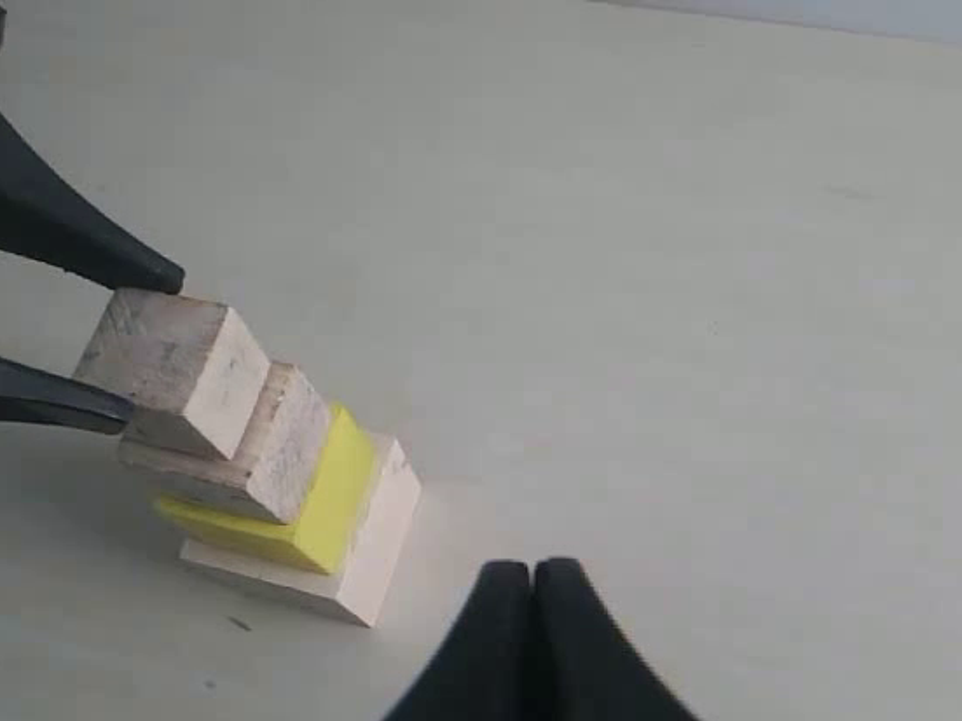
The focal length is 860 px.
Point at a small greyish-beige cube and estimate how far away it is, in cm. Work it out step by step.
Position in the image: (262, 484)
Edges: (176, 496), (328, 418)
Apparent size = sqrt((328 - 176)^2 + (496 - 418)^2) = 171 px
Real size: about 6.3 cm
Distance from the camera = focal length * real size / apparent size = 860 * 6.3 / 171 = 31.7 cm
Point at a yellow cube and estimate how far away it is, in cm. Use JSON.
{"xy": [311, 542], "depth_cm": 35.5}
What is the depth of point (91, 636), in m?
0.46
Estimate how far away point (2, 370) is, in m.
0.24
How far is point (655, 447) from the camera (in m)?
0.49
